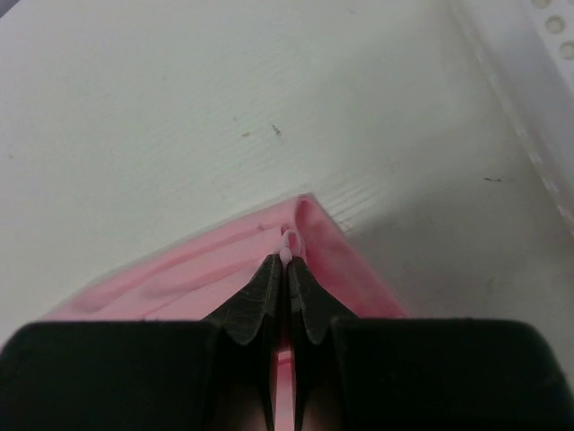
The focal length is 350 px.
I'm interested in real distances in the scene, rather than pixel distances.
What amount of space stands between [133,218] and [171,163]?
4.2 cm

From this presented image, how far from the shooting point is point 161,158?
20.5 centimetres

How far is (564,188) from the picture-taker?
145 millimetres

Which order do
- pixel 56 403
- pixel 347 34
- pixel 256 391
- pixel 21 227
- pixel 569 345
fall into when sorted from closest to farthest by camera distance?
pixel 56 403 → pixel 256 391 → pixel 569 345 → pixel 347 34 → pixel 21 227

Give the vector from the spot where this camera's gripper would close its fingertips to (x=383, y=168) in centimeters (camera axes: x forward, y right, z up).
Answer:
(1.8, 4.9, 4.0)

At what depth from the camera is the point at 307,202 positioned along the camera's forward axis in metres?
0.178

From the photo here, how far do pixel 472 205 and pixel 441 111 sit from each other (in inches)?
1.74

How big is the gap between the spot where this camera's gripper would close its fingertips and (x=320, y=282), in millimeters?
38

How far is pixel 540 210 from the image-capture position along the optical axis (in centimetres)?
14.8

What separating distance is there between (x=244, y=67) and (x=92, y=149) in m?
0.111

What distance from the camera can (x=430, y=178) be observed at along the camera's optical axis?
0.527 feet

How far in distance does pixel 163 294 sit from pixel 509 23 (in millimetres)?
216

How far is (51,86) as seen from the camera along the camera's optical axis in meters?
0.231

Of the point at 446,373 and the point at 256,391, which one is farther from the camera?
the point at 256,391

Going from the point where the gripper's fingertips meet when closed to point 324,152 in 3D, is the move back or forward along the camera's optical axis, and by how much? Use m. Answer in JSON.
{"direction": "forward", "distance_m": 0.026}

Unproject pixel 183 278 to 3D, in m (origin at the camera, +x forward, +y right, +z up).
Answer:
(0.200, -0.058, -0.037)

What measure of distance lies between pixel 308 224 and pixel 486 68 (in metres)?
0.106

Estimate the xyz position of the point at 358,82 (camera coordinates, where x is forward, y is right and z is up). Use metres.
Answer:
(0.170, 0.035, 0.064)

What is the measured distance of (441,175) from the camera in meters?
0.159

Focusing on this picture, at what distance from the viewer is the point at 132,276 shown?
212mm

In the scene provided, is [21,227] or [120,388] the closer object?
[120,388]

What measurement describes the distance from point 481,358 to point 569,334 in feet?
0.515

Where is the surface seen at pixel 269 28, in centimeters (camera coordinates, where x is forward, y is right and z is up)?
(18.4, -0.8, 9.7)

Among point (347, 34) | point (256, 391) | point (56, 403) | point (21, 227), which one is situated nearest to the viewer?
point (56, 403)

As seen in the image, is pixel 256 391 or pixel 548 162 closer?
pixel 256 391

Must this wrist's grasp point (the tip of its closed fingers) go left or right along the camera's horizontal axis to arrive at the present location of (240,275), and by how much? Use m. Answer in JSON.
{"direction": "left", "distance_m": 0.020}

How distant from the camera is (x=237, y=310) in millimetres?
87
